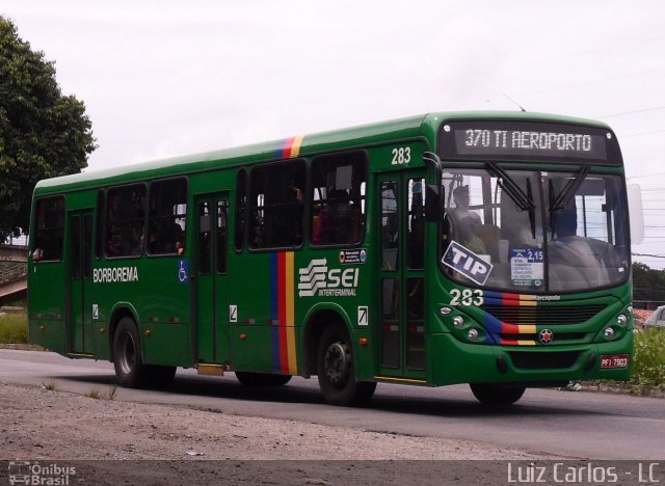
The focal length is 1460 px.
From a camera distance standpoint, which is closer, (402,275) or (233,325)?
(402,275)

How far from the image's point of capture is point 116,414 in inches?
589

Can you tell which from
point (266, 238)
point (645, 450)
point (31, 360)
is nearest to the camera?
point (645, 450)

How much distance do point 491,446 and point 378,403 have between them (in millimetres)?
5693

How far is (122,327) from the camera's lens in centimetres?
2214

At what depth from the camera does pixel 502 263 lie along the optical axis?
15320mm

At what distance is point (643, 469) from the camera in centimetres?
1072

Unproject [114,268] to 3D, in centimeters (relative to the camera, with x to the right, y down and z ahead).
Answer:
(-330, 39, 2211)

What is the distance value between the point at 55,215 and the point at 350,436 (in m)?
12.3

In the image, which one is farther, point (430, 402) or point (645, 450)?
point (430, 402)

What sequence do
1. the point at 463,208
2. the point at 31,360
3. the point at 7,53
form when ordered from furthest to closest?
the point at 7,53, the point at 31,360, the point at 463,208

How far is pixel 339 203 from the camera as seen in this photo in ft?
55.5

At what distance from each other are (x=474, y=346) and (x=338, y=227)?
250 centimetres

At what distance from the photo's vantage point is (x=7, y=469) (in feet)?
33.2

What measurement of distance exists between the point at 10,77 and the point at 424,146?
4926 centimetres

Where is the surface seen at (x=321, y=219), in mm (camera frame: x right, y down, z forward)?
(-129, -276, 17172)

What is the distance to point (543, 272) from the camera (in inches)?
607

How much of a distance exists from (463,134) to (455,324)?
2.05m

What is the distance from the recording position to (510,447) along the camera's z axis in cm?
1241

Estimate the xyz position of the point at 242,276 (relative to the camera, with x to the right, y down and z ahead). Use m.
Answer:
(-1.16, 0.44, 18.88)

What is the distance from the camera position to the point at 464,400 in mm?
18859

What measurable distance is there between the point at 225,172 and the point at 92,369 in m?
9.27

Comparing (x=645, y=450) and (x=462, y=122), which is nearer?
(x=645, y=450)
